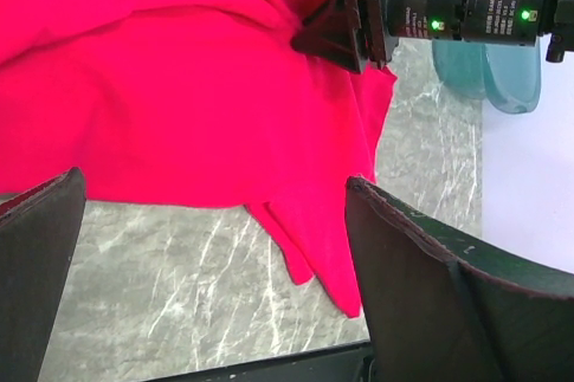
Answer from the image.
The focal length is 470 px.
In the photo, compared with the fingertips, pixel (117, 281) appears lower.
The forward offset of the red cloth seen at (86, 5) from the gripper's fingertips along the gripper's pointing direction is 169 mm.
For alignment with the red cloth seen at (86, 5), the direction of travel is left.
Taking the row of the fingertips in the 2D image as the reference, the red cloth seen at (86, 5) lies above it.
